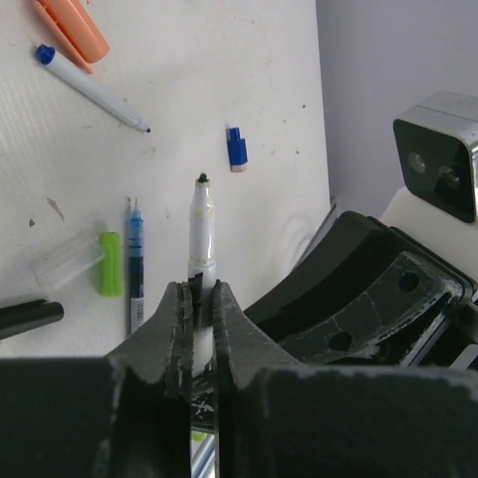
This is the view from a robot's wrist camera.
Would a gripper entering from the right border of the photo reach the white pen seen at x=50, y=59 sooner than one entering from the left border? No
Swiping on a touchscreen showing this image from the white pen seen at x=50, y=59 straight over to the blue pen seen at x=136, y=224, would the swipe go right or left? Right
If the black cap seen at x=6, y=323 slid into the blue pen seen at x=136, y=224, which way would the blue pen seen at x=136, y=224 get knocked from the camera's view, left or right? Right
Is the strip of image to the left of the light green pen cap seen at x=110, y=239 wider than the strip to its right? No
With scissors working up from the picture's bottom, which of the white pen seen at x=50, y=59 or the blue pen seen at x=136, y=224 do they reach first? The blue pen
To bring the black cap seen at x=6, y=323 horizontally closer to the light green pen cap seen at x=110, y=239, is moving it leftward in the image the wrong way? Yes
